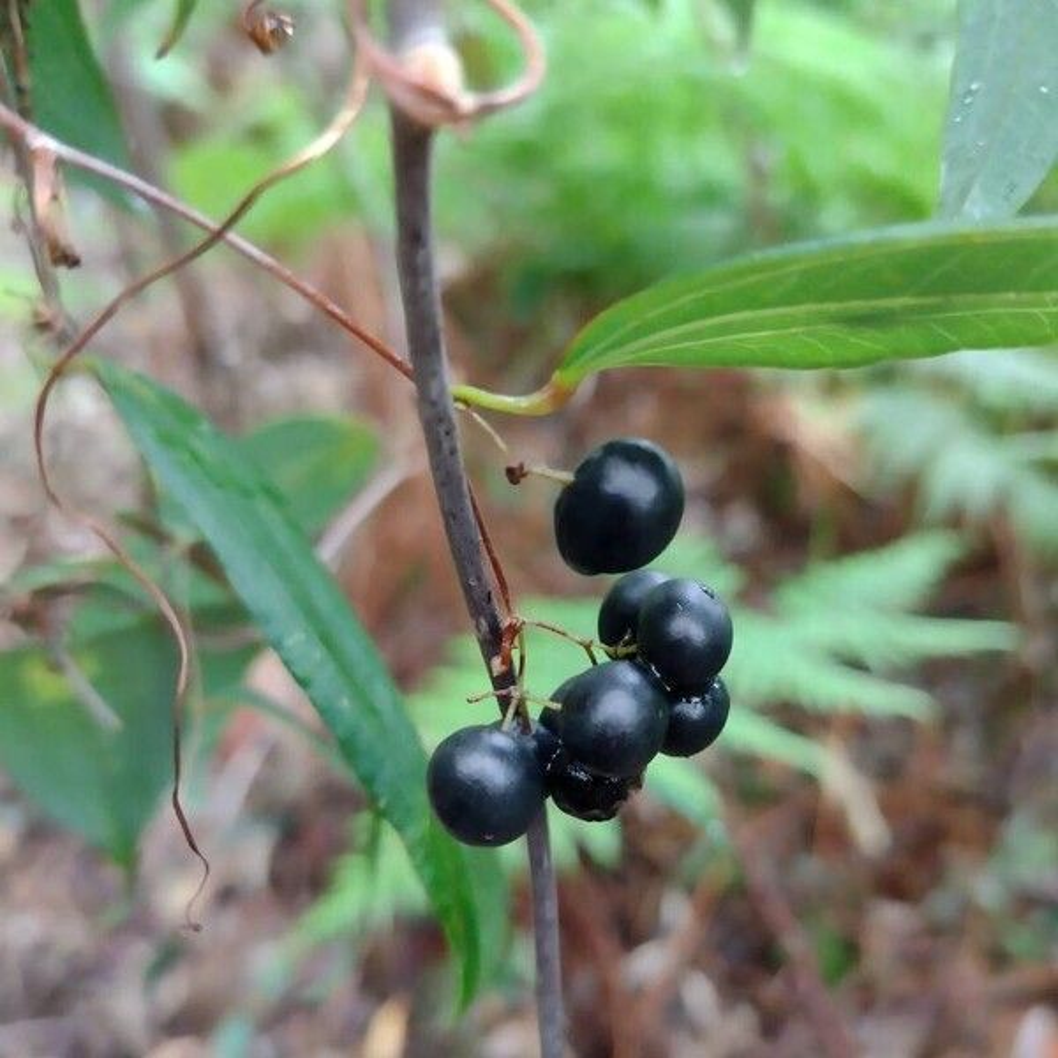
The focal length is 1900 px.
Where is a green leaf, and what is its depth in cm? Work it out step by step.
Position in the image: (309, 639)
Edges: (113, 364), (478, 983)
Apparent size = √((478 - 113)² + (983 - 364)²) = 719 px
Actual size ≈ 5.3 cm
Distance from the camera = focal length · actual size / apparent size = 1900 · 5.3 / 719 = 14.0 cm
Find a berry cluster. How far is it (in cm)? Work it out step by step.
Position in the image: (610, 692)
Edges: (505, 843), (678, 469)
Apparent size = √((678 - 505)² + (843 - 469)²) = 412 px
Actual size ≈ 2.7 cm
Distance from the camera = focal length · actual size / apparent size = 1900 · 2.7 / 412 = 12.5 cm
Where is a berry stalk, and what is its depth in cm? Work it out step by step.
Position in the image: (452, 476)
Edges: (390, 9), (558, 1050)
Apparent size = √((558 - 390)² + (1050 - 9)²) = 1054 px
Actual size ≈ 6.4 cm
Distance from the camera = focal length · actual size / apparent size = 1900 · 6.4 / 1054 = 11.5 cm
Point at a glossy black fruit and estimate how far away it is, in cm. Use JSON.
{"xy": [619, 508], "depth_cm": 12.6}
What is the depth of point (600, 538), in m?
0.127
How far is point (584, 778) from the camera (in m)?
0.125
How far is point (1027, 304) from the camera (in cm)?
11.8
